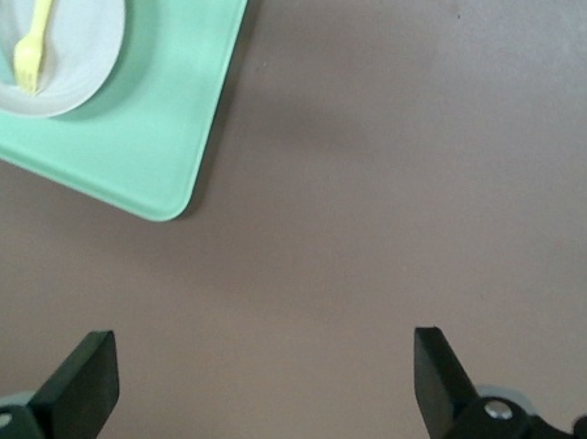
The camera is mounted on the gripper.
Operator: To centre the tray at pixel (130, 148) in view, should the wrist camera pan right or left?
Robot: left
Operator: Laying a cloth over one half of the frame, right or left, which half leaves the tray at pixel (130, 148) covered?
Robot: left
